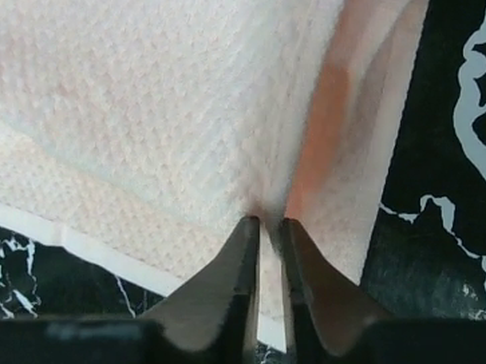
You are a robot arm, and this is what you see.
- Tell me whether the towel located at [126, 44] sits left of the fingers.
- Yep
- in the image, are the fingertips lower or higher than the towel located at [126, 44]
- Lower
